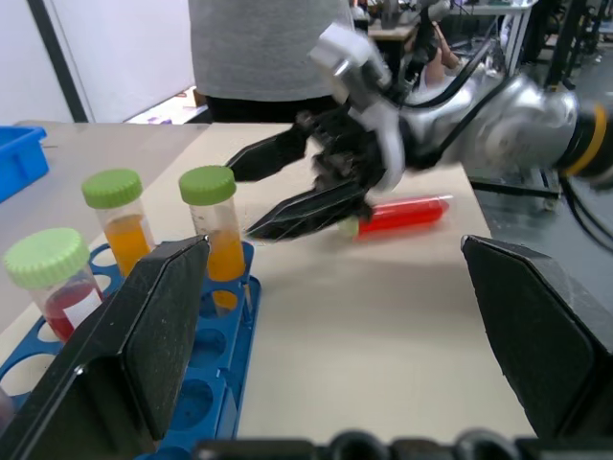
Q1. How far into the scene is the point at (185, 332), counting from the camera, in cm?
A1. 8.2

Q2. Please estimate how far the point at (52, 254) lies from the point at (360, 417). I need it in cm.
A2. 18.7

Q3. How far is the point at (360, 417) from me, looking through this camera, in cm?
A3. 22.4

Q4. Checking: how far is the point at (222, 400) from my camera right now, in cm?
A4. 20.1

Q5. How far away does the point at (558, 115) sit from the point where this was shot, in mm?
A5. 266

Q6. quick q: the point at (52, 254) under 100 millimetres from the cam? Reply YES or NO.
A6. NO

